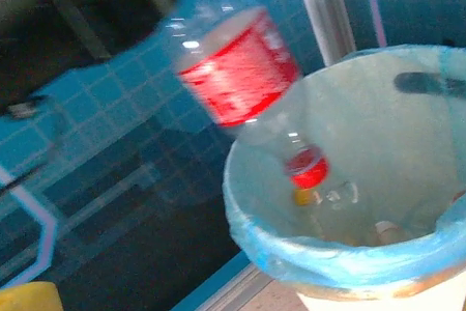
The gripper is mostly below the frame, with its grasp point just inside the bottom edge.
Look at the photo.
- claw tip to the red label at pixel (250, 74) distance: 6 in
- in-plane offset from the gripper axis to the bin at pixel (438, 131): right: 8 in, then down: 4 in
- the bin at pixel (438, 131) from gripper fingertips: 16 in
